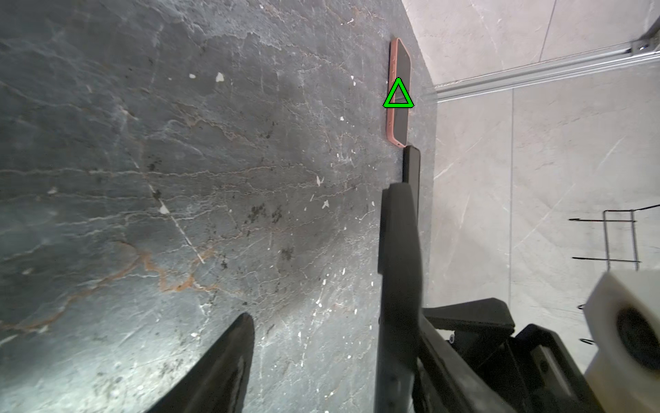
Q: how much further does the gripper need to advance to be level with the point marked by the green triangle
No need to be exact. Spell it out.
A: thirty-three centimetres
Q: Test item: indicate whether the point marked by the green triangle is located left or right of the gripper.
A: right
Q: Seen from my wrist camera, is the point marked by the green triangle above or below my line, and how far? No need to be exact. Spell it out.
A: up by six centimetres
